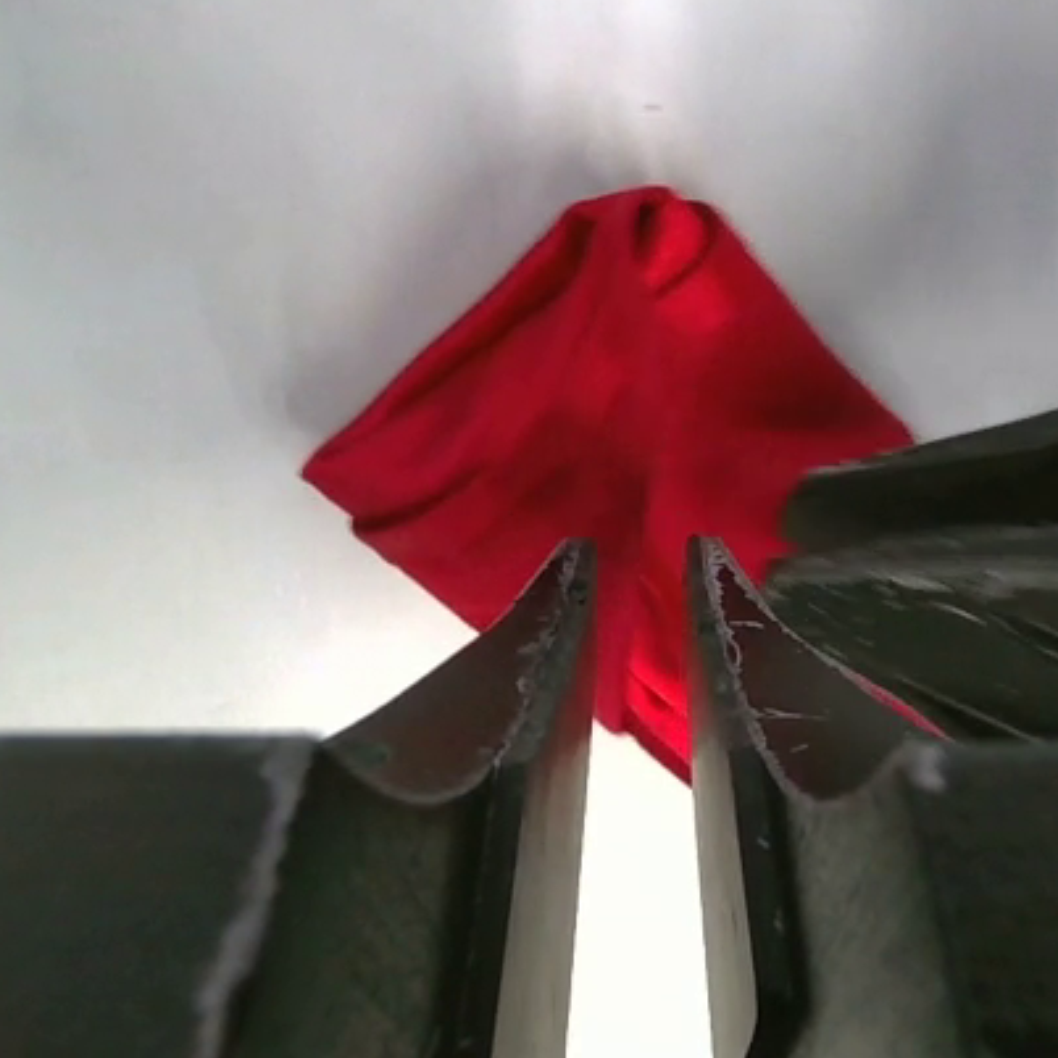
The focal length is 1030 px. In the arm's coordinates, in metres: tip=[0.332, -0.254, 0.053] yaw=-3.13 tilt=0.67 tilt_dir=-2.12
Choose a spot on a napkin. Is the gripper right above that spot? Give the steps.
Napkin: pixel (590, 380)
Spot straight below the gripper: (580, 505)
Offset right in the image ≈ 0.002 m
Offset up in the image ≈ 0.022 m
Image right, in the arm's axes = (cos(yaw), sin(yaw)) = (cos(-3.13), sin(-3.13)) = (-1.000, -0.012)
Image up, in the arm's axes = (-sin(yaw), cos(yaw)) = (0.012, -1.000)
Move = offset right · image right + offset up · image up = 0.002 · (-1.000, -0.012) + 0.022 · (0.012, -1.000) = (-0.002, -0.022) m
Target = tip + move = (0.332, -0.254) + (-0.002, -0.022) = (0.330, -0.276) m
Length of the move = √((-0.002)² + (-0.022)²) = 0.022 m
Lined up (within 0.02 m)? 0.022 ≥ 0.02, so no
